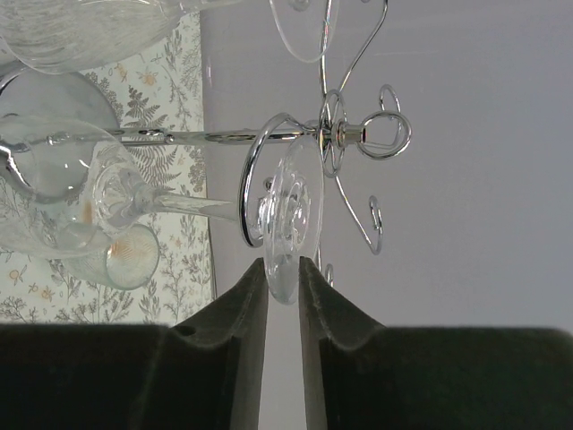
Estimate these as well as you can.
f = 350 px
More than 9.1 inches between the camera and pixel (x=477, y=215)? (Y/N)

Y

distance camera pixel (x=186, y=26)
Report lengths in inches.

20.9 inches

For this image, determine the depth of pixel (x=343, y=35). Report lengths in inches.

18.6 inches

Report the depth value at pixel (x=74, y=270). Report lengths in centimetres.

34.8 centimetres

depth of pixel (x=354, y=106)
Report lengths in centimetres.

48.5 centimetres

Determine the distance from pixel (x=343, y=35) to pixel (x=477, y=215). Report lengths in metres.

0.295 metres

